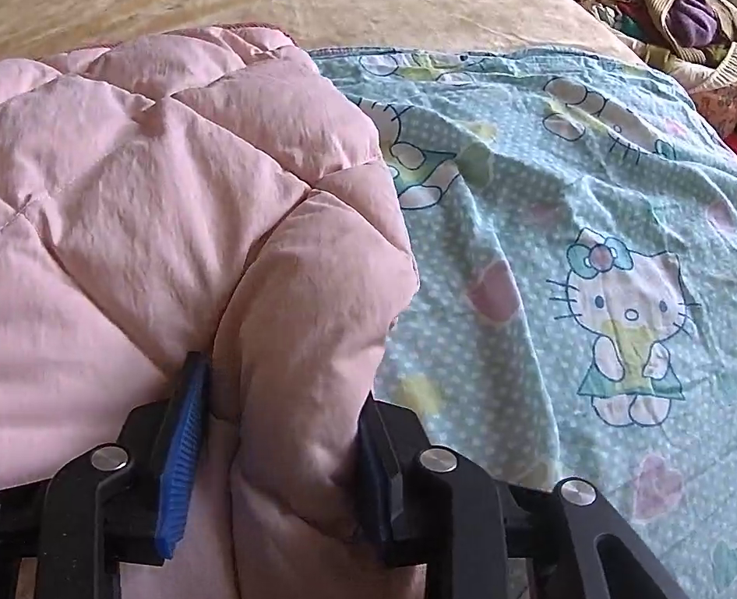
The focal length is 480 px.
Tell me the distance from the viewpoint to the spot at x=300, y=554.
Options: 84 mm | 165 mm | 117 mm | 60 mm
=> 84 mm
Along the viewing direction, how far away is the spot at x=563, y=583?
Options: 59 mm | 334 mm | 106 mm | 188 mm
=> 59 mm
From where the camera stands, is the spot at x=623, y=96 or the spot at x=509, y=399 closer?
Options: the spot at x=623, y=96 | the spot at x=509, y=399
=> the spot at x=509, y=399
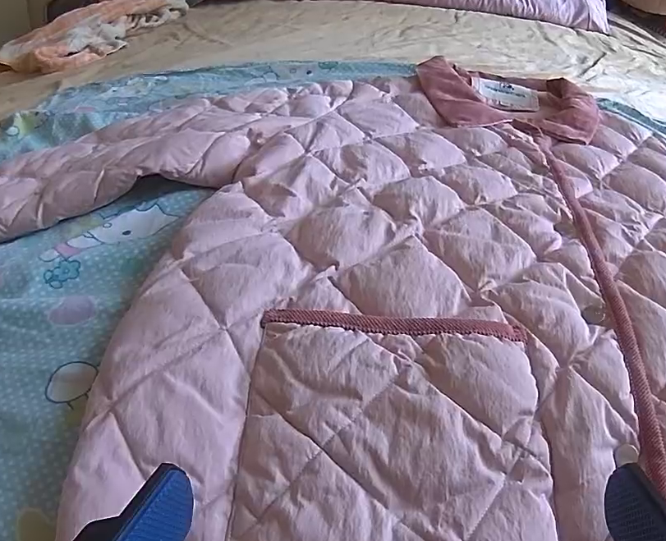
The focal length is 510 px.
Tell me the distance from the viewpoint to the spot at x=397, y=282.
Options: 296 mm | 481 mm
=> 296 mm
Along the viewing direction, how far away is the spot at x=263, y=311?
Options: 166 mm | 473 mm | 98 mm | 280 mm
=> 280 mm
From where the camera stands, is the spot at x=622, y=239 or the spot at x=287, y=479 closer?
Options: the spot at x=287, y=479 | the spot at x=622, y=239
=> the spot at x=287, y=479
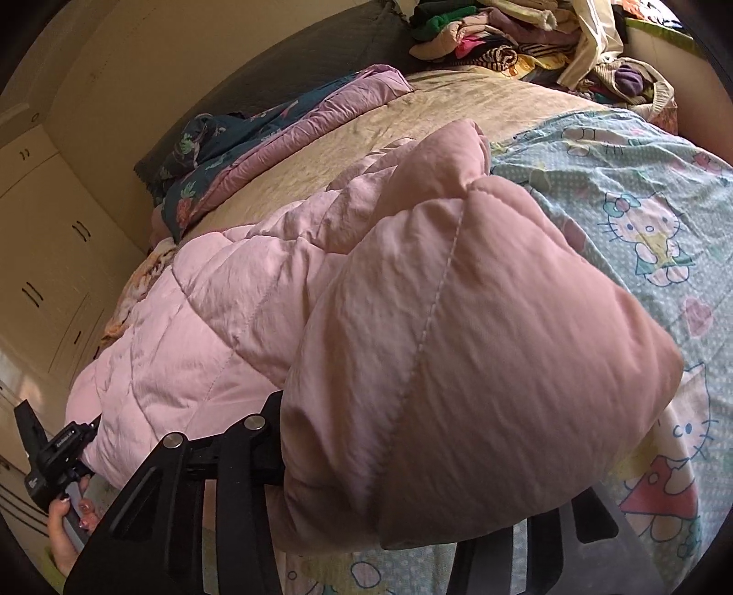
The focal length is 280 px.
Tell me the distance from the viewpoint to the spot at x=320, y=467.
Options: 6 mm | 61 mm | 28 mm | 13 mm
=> 61 mm
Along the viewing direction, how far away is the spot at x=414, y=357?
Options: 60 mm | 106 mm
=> 60 mm
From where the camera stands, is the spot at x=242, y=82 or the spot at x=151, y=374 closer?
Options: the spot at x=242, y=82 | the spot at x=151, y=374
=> the spot at x=151, y=374
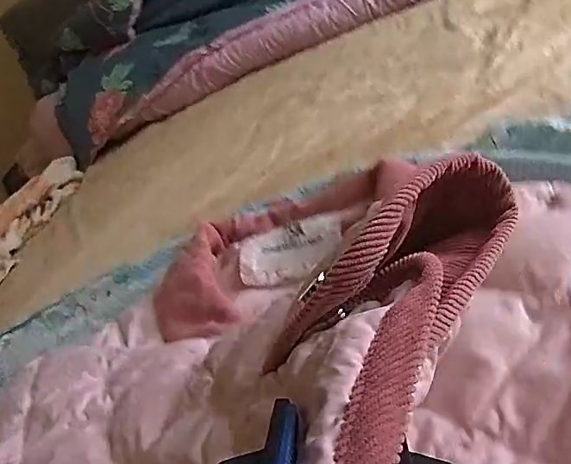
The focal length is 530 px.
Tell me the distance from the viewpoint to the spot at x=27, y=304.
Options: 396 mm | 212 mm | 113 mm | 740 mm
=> 740 mm
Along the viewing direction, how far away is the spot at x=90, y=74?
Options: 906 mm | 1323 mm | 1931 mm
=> 1323 mm
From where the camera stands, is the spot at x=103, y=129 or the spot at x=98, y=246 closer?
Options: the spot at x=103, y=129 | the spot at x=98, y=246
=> the spot at x=98, y=246
